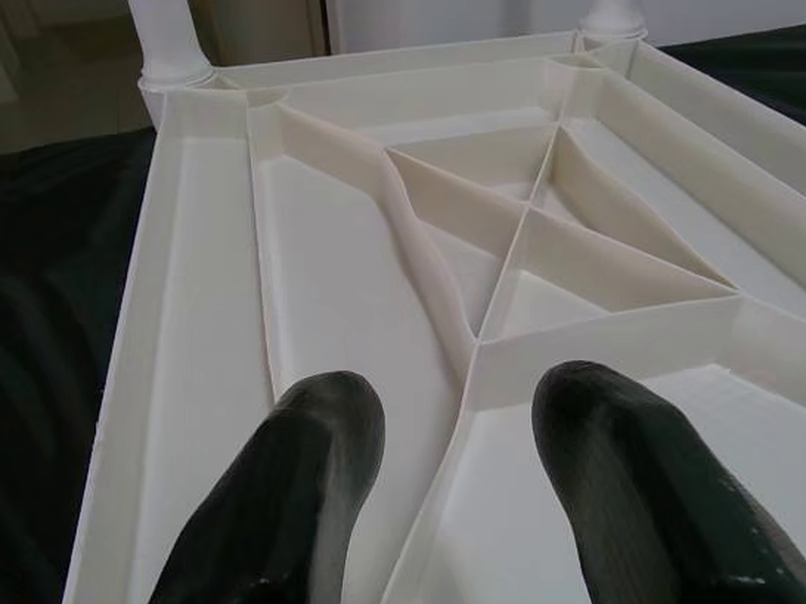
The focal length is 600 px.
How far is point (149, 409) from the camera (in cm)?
20.5
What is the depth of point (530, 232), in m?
0.232
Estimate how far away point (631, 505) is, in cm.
6.8
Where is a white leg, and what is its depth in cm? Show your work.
Location: (616, 15)
Endpoints: (588, 15), (642, 15)
Span in the image = 642 - 588 = 54 px
True span ≈ 3.4 cm
Distance = focal length × true span / span in the image = 600 × 3.4 / 54 = 37.8 cm
